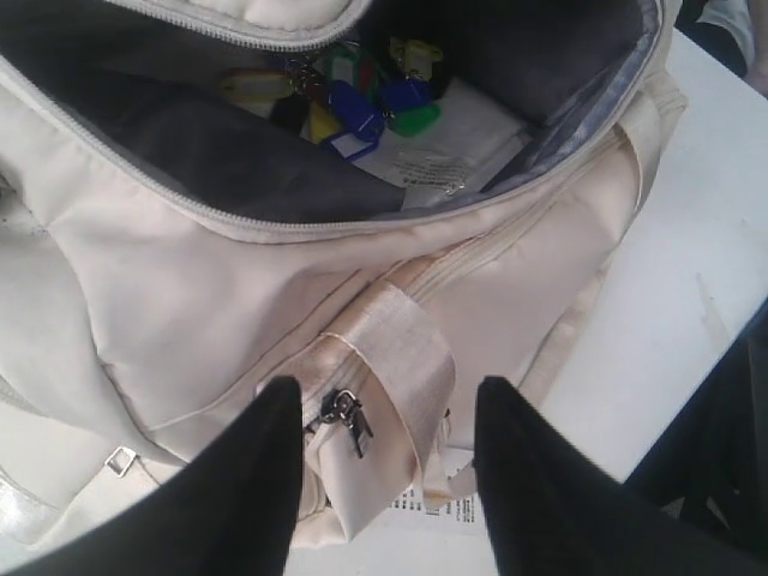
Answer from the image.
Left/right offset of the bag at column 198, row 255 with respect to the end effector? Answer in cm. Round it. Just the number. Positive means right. -6
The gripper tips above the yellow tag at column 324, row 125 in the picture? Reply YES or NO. NO
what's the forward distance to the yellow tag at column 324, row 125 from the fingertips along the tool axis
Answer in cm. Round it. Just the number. 28
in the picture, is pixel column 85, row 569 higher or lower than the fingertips lower
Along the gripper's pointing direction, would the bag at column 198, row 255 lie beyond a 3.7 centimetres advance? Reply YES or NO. YES
